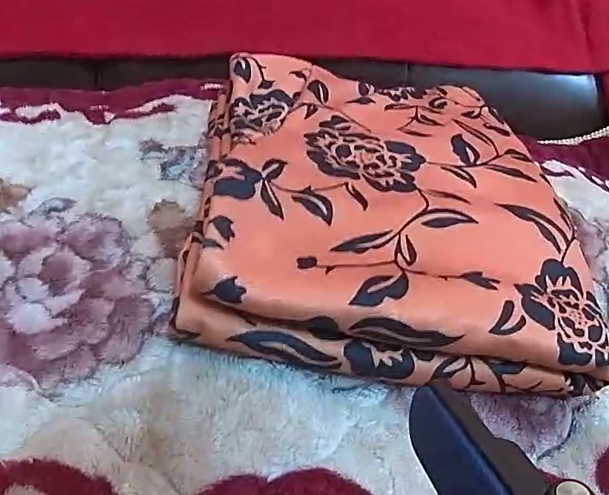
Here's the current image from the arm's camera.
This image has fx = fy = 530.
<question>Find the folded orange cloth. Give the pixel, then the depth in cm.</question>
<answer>[389, 237], 29.1 centimetres</answer>
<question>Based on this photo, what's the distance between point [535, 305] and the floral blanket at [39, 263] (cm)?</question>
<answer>around 30.4 centimetres</answer>
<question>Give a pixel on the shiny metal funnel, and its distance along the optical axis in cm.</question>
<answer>I can't answer that: there isn't a shiny metal funnel in the photo.</answer>
